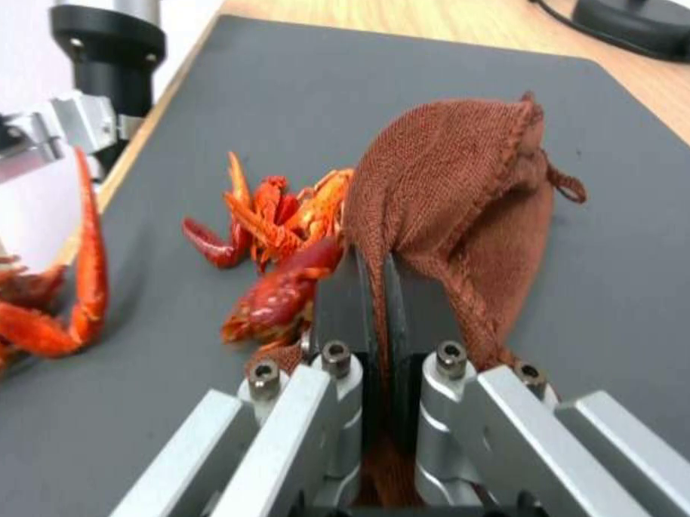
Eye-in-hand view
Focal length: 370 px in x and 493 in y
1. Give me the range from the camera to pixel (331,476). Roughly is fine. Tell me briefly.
Roughly 90 millimeters from the viewpoint.
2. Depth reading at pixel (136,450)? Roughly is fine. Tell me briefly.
The depth is 117 millimeters.
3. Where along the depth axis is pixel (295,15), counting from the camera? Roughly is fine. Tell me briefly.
About 393 millimeters from the camera.
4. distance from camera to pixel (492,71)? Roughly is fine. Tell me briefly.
It's 343 millimeters away.
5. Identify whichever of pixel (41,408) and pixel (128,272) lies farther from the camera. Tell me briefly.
Pixel (128,272) is further away.
